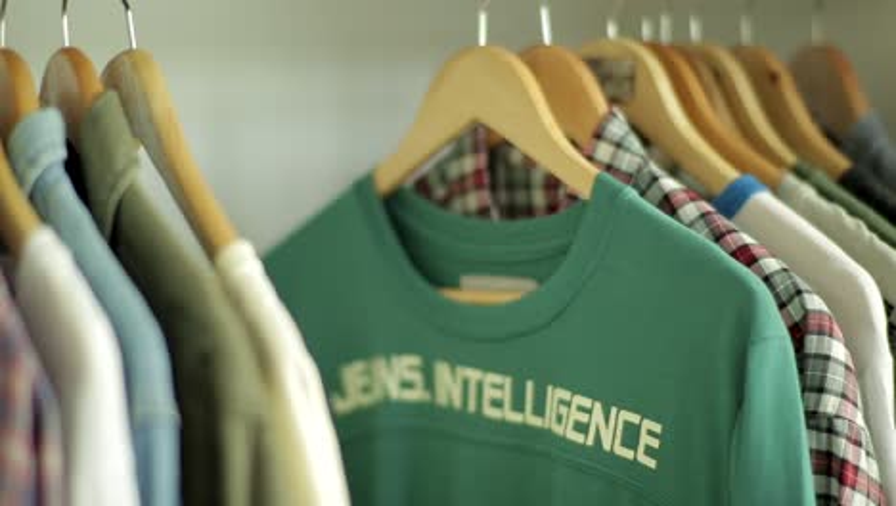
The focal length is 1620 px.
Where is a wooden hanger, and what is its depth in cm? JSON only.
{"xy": [496, 110], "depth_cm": 114.3}
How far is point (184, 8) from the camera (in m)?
1.28
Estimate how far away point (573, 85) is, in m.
1.17
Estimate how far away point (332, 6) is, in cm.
137.0
